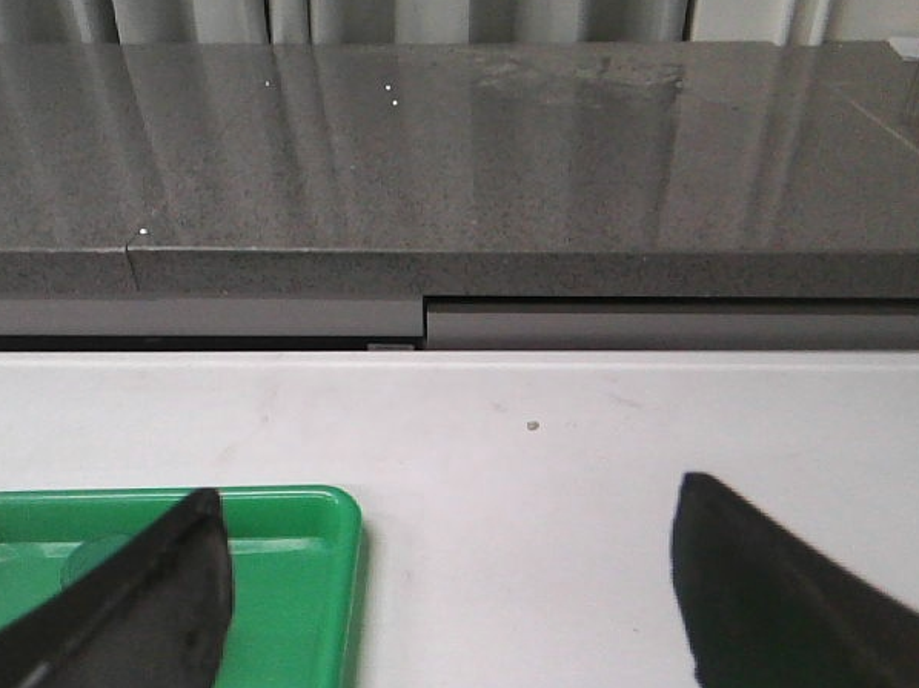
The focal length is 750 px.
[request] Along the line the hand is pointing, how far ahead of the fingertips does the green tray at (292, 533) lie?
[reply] Estimated 29.1 cm.
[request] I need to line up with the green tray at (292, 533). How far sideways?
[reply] For the green tray at (292, 533): 9.7 cm left.
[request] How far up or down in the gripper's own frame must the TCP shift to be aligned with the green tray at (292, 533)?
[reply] Move the gripper 20.7 cm down.
